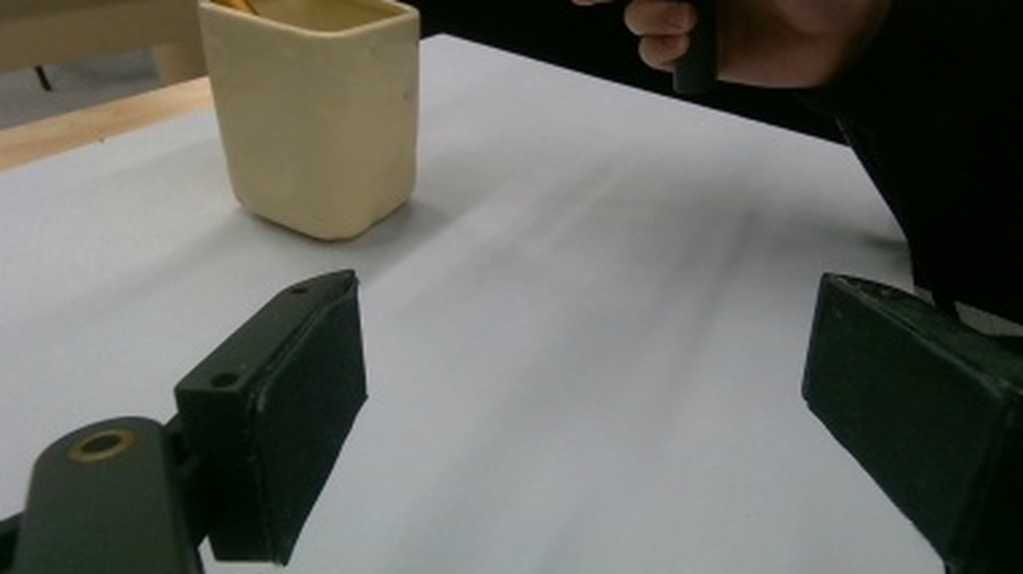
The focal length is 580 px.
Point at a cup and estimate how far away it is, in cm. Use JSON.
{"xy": [311, 62], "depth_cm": 25.1}
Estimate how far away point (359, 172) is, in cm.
29.4
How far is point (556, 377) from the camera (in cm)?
26.2
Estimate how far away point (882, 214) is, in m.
0.430
